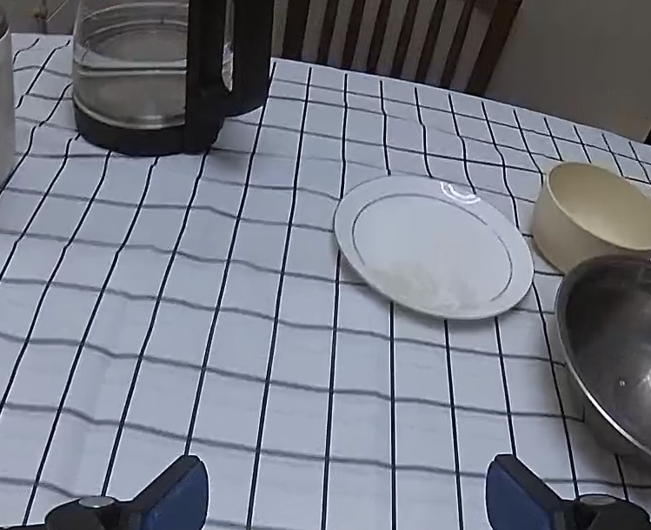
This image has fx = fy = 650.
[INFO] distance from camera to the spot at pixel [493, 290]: 47.7 cm.
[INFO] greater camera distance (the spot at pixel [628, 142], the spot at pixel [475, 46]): The spot at pixel [475, 46].
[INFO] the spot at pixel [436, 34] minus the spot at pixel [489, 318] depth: 83.7 cm.
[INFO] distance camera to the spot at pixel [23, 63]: 60.7 cm.
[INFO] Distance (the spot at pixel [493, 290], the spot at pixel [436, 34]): 96.6 cm.
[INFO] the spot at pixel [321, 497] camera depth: 33.5 cm.
